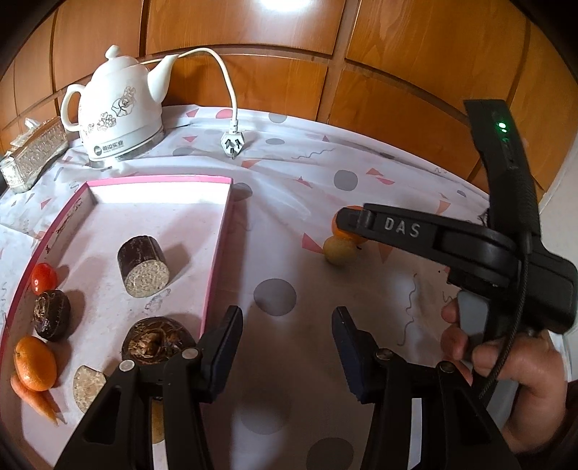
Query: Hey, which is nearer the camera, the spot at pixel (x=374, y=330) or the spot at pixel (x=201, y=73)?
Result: Out of the spot at pixel (x=374, y=330) and the spot at pixel (x=201, y=73), closest to the camera is the spot at pixel (x=374, y=330).
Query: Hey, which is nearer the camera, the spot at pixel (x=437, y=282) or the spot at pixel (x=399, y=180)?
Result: Out of the spot at pixel (x=437, y=282) and the spot at pixel (x=399, y=180), closest to the camera is the spot at pixel (x=437, y=282).
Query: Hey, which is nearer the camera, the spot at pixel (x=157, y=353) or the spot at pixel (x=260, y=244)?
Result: Out of the spot at pixel (x=157, y=353) and the spot at pixel (x=260, y=244), closest to the camera is the spot at pixel (x=157, y=353).
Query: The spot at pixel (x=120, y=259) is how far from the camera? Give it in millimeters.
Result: The photo places the spot at pixel (x=120, y=259) at a depth of 117 mm.
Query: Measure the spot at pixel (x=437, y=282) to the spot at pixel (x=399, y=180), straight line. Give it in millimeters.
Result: The Euclidean distance from the spot at pixel (x=437, y=282) to the spot at pixel (x=399, y=180) measures 189 mm.
